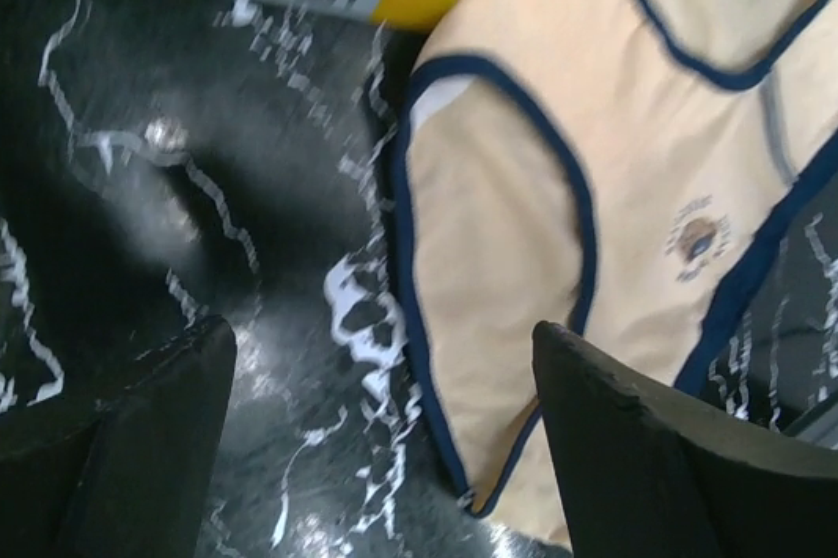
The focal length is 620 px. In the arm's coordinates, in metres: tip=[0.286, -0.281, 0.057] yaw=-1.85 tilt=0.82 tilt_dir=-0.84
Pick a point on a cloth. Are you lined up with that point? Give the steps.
Cloth: pixel (654, 68)
Spot straight below the gripper: (310, 288)
Offset right in the picture ≈ 0.142 m
Offset up in the picture ≈ 0.074 m
Picture right, in the arm's axes = (cos(yaw), sin(yaw)) = (cos(-1.85), sin(-1.85)) = (-0.276, -0.961)
Picture up, in the arm's axes = (-sin(yaw), cos(yaw)) = (0.961, -0.276)
Move = offset right × picture right + offset up × picture up = 0.142 × (-0.276, -0.961) + 0.074 × (0.961, -0.276) = (0.032, -0.157) m
Target = tip + move = (0.286, -0.281) + (0.032, -0.157) = (0.318, -0.438) m
Distance to move = √(0.032² + (-0.157)²) = 0.160 m
Lined up (within 0.02 m)? 0.160 ≥ 0.02, so no
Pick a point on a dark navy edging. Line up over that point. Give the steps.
Dark navy edging: pixel (448, 66)
Spot straight below the gripper: (310, 288)
Offset right in the picture ≈ 0.041 m
Offset up in the picture ≈ 0.068 m
Picture right, in the arm's axes = (cos(yaw), sin(yaw)) = (cos(-1.85), sin(-1.85)) = (-0.276, -0.961)
Picture up, in the arm's axes = (-sin(yaw), cos(yaw)) = (0.961, -0.276)
Move = offset right × picture right + offset up × picture up = 0.041 × (-0.276, -0.961) + 0.068 × (0.961, -0.276) = (0.054, -0.058) m
Target = tip + move = (0.286, -0.281) + (0.054, -0.058) = (0.340, -0.339) m
Distance to move = √(0.054² + (-0.058)²) = 0.079 m
Lined up already (within 0.02 m)? 0.079 ≥ 0.02, so no
